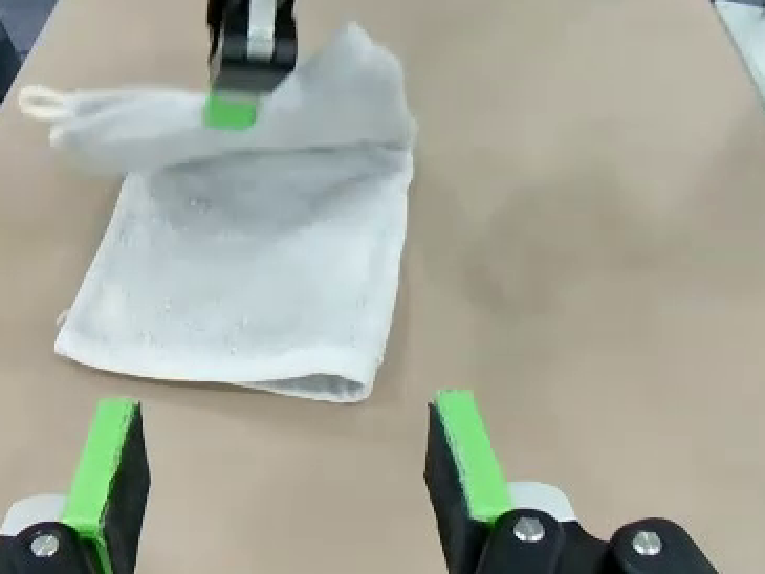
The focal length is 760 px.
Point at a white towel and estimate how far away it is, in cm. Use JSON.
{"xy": [244, 267], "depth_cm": 44.3}
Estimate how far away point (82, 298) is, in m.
0.430
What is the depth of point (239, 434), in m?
0.375
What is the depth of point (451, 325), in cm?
41.3
